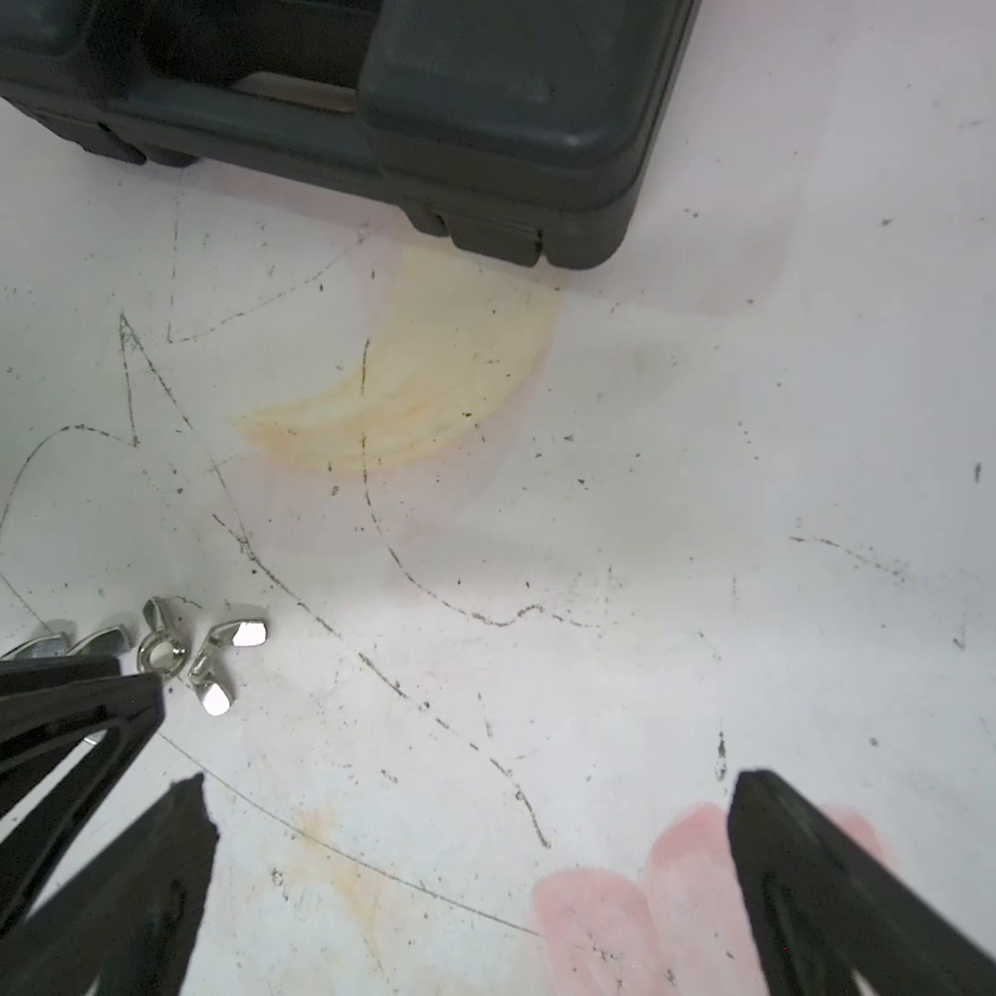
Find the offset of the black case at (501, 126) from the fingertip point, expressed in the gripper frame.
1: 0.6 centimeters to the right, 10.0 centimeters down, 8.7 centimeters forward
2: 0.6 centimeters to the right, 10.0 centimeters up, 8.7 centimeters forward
2
